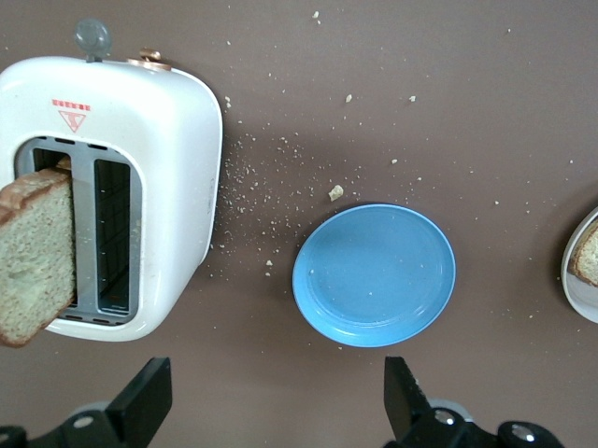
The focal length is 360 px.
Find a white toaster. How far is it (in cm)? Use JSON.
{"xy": [140, 122], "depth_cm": 23.9}
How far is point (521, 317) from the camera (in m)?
0.49
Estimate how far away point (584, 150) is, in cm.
40.7
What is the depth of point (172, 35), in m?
0.36
